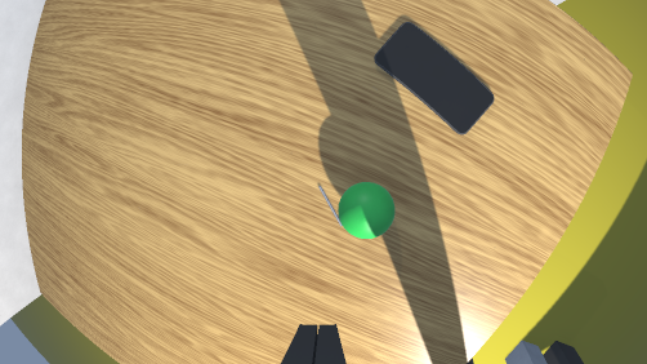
- Which is the shorter reach from the fingertips, the ball at x=366, y=211 or the driver bit at x=330, y=205? Answer in JSON.
- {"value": "ball"}
- Is the phone at x=434, y=78 leftwards compared to the claw? Answer in JSON.
- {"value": false}
- How much should the hand move in the plane normal to the approach direction to point right at the surface at x=454, y=171? I need it in metres. No need to be exact. Answer in JSON. Positive means right and down.
- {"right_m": 0.15, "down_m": -0.06}
- What is the up/down distance the TCP must travel in the tool frame to align with the phone at x=434, y=78? I need it in metres. No need to be exact. Answer in JSON. Use signs: + is down.
- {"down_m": -0.17}
- Looking at this frame, how far are the fingertips from the surface at x=337, y=154? I need it in metres. No need to be exact. Answer in JSON.
- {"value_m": 0.27}
- Report the depth value at the phone at x=434, y=78. I need it in metres. No need to be exact. Answer in JSON.
- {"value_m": 0.30}
- Along the tool's pointing axis, how far past the tip is the surface at x=454, y=171? I need it in metres. No need to be exact. Answer in JSON.
- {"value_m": 0.24}
